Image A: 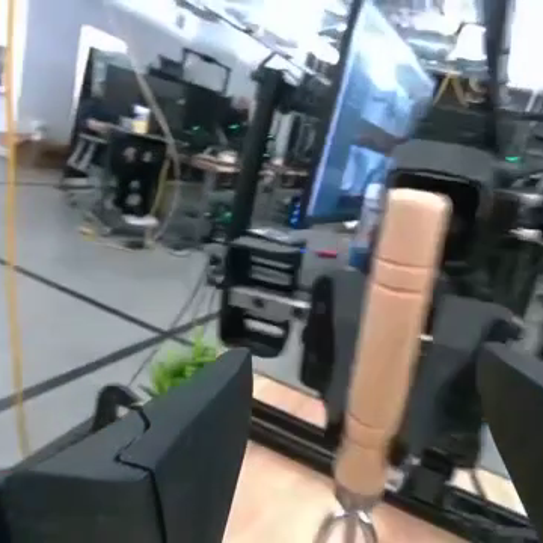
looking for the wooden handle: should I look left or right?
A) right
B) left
A
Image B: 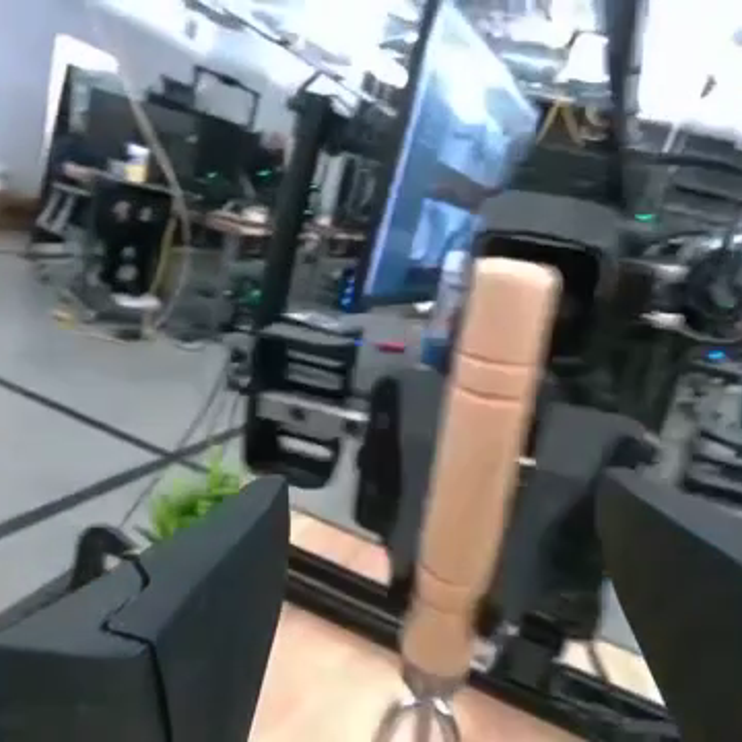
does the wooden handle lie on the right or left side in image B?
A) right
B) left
A
